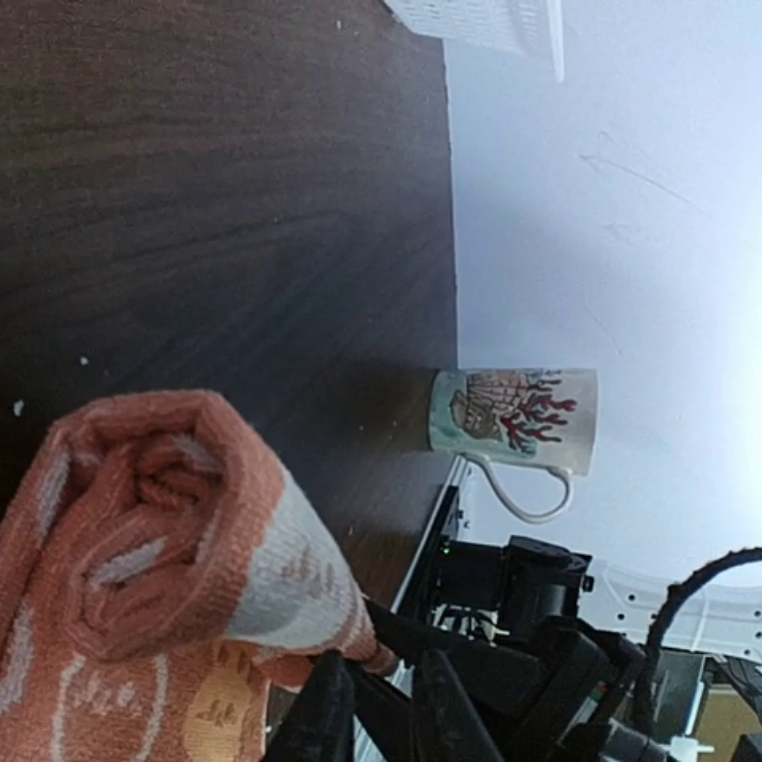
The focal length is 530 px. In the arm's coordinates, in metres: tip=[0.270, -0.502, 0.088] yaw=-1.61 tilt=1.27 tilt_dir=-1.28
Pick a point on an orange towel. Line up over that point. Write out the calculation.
Orange towel: pixel (162, 575)
Spot straight below the gripper: (90, 591)
Offset right in the image ≈ -0.013 m, after correcting for the viewing angle (in raw pixels, the point is right of the landing spot)
Offset up in the image ≈ 0.019 m
Image right, in the arm's axes = (cos(yaw), sin(yaw)) = (cos(-1.61), sin(-1.61)) = (-0.039, -0.999)
Image up, in the arm's axes = (-sin(yaw), cos(yaw)) = (0.999, -0.039)
Move = offset right × image right + offset up × image up = -0.013 × (-0.039, -0.999) + 0.019 × (0.999, -0.039) = (0.019, 0.012) m
Goal = tip + move = (0.270, -0.502) + (0.019, 0.012) = (0.289, -0.490) m
Distance to move = √(0.019² + 0.012²) = 0.022 m
Lined up to begin with (within 0.02 m)? 0.022 ≥ 0.02, so no
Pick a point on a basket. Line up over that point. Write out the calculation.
Basket: pixel (504, 24)
Spot straight below the gripper: (90, 591)
Offset right in the image ≈ 0.188 m
Offset up in the image ≈ 0.242 m
Image right, in the arm's axes = (cos(yaw), sin(yaw)) = (cos(-1.61), sin(-1.61)) = (-0.039, -0.999)
Image up, in the arm's axes = (-sin(yaw), cos(yaw)) = (0.999, -0.039)
Move = offset right × image right + offset up × image up = 0.188 × (-0.039, -0.999) + 0.242 × (0.999, -0.039) = (0.234, -0.197) m
Goal = tip + move = (0.270, -0.502) + (0.234, -0.197) = (0.504, -0.699) m
Distance to move = √(0.234² + (-0.197)²) = 0.306 m
Lined up to begin with (within 0.02 m)? 0.306 ≥ 0.02, so no
